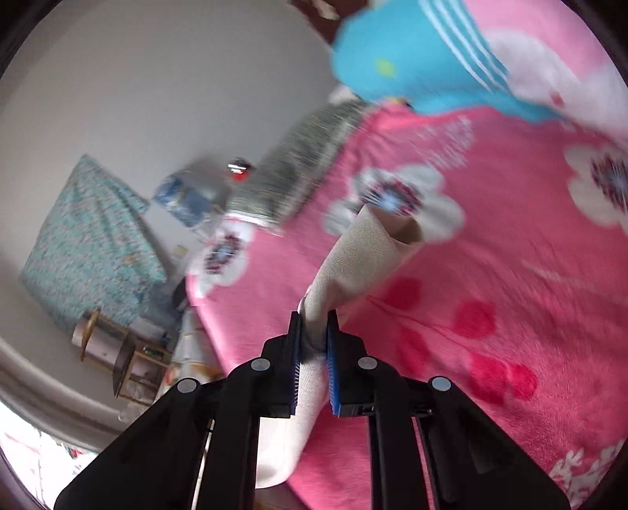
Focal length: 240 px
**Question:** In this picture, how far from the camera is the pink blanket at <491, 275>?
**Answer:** about 8.2 inches

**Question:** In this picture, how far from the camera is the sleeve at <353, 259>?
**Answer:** about 5.3 inches

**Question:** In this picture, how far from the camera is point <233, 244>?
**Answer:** about 22.6 inches

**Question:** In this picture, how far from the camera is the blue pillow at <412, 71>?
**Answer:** about 13.9 inches

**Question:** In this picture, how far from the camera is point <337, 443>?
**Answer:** about 7.6 inches

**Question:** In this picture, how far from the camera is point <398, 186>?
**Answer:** about 14.9 inches

